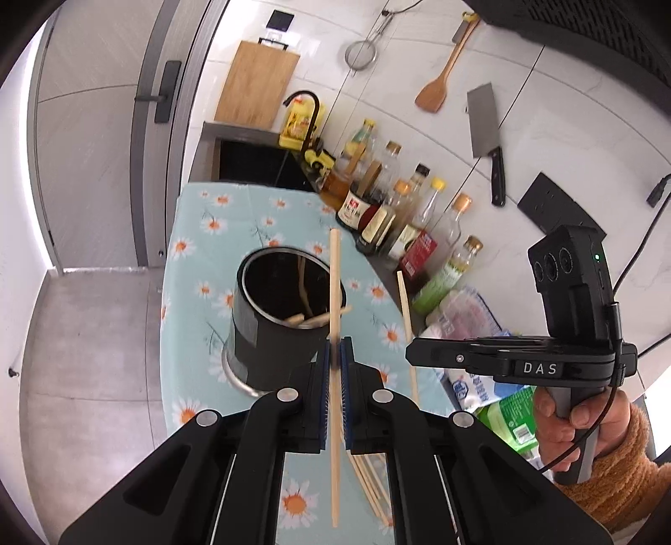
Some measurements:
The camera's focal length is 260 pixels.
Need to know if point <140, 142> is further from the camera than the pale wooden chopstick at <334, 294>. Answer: yes
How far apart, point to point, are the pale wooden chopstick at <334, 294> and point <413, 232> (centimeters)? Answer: roughly 47 centimeters
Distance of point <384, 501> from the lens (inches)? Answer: roughly 10 inches
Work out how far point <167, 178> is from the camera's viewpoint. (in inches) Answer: roughly 38 inches
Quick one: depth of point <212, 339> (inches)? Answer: roughly 13 inches
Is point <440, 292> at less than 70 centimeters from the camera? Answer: yes
